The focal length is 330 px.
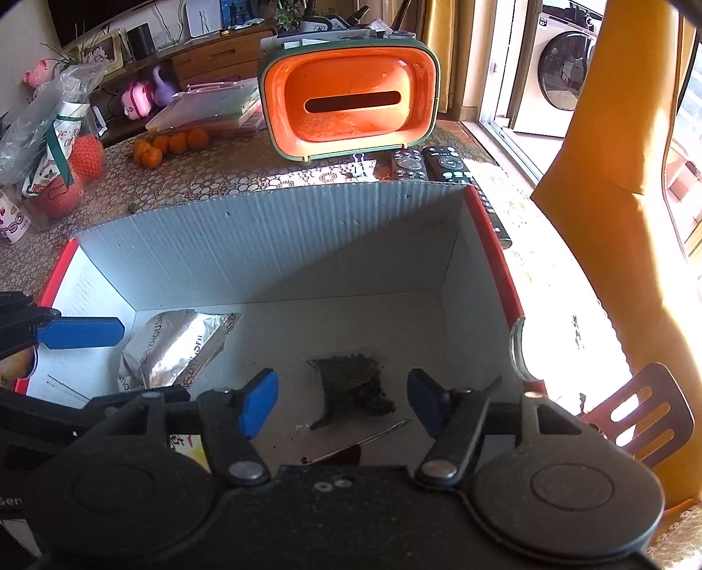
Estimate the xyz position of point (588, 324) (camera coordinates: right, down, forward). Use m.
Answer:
(0.217, 0.022, 0.232)

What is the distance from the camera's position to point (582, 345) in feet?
0.729

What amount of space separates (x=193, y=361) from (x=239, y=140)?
1.179 feet

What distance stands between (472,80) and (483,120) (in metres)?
0.229

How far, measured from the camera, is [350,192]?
17.5 centimetres

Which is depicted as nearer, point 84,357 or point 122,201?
point 84,357

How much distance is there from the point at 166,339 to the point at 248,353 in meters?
0.067

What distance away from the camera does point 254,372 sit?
228mm

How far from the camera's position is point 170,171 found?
1.296ft

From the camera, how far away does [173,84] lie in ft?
4.003

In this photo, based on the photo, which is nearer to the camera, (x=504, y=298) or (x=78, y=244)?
(x=504, y=298)

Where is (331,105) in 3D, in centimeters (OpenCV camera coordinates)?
(-1.4, -20.1, 29.5)

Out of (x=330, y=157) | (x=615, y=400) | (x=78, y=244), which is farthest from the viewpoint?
(x=330, y=157)

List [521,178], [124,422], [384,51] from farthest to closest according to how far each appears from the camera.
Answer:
[521,178], [384,51], [124,422]

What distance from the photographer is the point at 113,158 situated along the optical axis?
1.483 ft

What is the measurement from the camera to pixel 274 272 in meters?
0.229

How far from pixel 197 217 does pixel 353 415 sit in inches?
6.25

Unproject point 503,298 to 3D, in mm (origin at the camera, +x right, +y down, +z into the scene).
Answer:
(71, 0, 134)

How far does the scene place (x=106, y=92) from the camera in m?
1.229

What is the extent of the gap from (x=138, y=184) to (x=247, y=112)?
0.192 metres

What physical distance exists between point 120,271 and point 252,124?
312mm

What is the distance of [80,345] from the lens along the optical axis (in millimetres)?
139

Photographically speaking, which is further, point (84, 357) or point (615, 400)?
point (84, 357)
